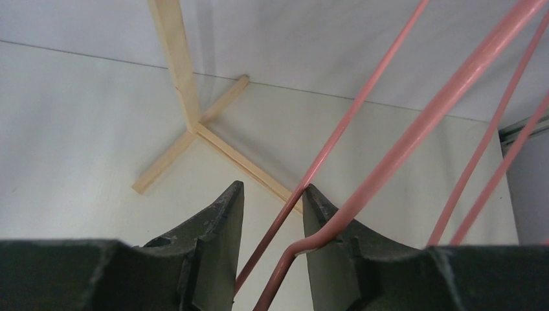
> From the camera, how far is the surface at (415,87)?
0.503 meters
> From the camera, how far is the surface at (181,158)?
0.470 meters
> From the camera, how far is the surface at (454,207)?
0.516 meters
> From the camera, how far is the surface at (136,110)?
0.485 meters
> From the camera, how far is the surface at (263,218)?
0.459 meters
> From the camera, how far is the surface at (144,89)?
0.500 meters
